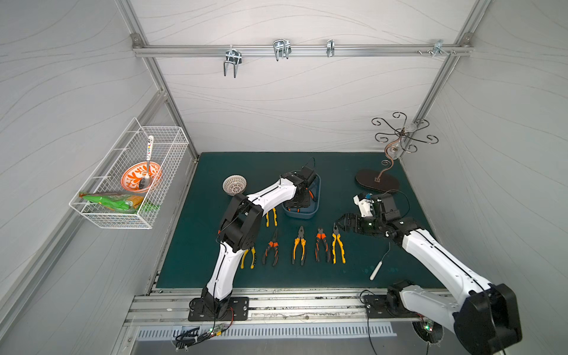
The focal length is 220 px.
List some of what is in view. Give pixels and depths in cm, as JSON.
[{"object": "orange yellow combination pliers", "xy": [301, 237], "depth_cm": 90.8}, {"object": "orange black cutter pliers", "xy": [321, 236], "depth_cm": 91.3}, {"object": "orange black long nose pliers", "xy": [271, 244], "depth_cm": 88.9}, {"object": "small yellow black pliers", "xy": [336, 235], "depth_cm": 91.4}, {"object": "brown metal jewelry stand", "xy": [368, 178], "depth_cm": 111.0}, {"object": "white round strainer", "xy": [235, 185], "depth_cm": 108.2}]
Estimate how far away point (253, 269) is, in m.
0.836
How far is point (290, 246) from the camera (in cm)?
88.9
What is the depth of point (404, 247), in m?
0.578
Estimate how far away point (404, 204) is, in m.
0.654
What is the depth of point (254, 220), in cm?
54.0
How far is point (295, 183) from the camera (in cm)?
70.5
